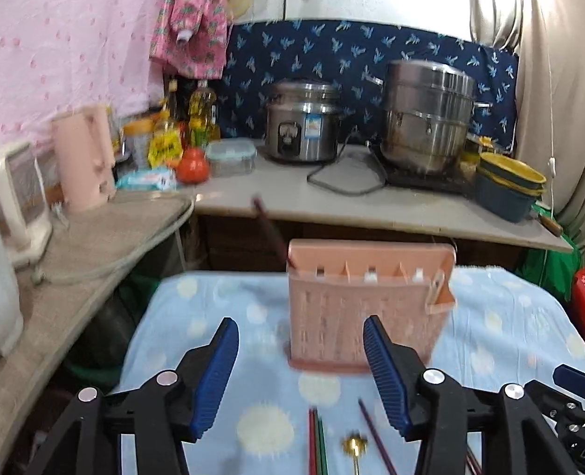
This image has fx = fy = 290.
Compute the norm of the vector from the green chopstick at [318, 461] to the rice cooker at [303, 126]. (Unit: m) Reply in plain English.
approx 0.791 meters
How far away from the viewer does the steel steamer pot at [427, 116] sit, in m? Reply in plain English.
0.637 meters, roughly.
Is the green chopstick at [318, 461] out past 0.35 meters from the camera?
No.
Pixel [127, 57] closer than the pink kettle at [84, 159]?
No.
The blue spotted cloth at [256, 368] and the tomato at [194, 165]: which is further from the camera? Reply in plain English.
Farther: the tomato
